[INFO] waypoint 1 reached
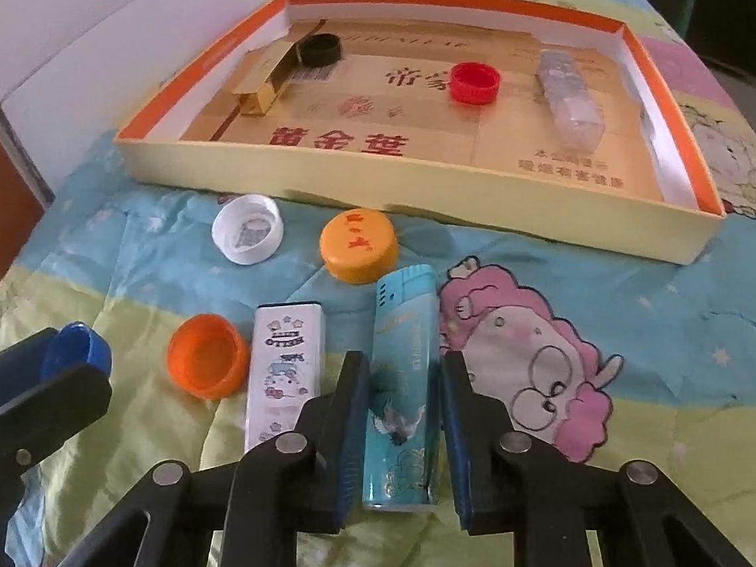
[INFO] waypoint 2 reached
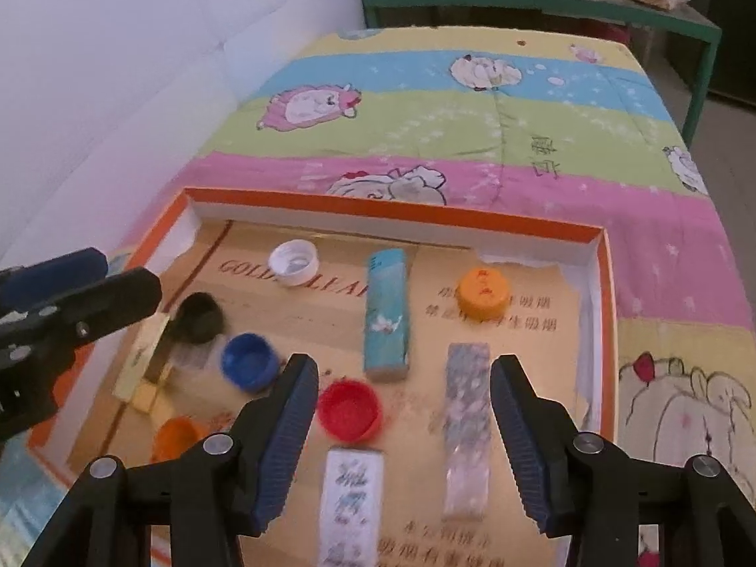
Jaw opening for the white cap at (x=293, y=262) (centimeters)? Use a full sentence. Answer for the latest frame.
The physical width of the white cap at (x=293, y=262) comes out to 3.1 cm.
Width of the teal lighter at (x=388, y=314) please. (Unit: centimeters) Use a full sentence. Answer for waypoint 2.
The teal lighter at (x=388, y=314) is roughly 2.3 cm across.
